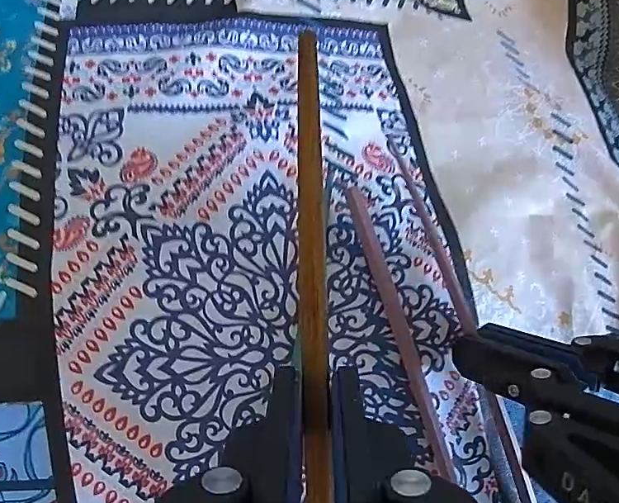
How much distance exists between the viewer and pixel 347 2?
0.260 meters

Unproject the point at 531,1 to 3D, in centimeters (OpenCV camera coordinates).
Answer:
(16.2, -18.5, 31.5)

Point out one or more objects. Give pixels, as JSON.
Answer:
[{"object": "brown wooden chopstick", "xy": [309, 185]}]

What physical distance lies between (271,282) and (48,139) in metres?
0.111

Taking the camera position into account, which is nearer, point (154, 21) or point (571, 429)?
point (571, 429)

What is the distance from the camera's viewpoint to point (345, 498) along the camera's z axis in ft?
0.256

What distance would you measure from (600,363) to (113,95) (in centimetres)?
22.5

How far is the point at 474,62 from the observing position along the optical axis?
0.274 m

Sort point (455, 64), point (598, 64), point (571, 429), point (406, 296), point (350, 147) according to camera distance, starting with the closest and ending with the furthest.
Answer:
point (571, 429), point (406, 296), point (350, 147), point (455, 64), point (598, 64)

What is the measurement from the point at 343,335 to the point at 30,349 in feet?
0.388

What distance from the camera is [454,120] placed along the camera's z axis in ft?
0.841

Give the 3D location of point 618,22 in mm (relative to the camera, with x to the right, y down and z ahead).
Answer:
(236, -176, 307)

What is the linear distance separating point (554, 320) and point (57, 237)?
0.228 metres

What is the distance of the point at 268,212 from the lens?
0.205 m

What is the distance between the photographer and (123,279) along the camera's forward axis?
0.178m

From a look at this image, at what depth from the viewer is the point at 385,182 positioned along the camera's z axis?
9.02 inches

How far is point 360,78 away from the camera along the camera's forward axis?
24.7 centimetres

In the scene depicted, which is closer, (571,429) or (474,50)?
(571,429)
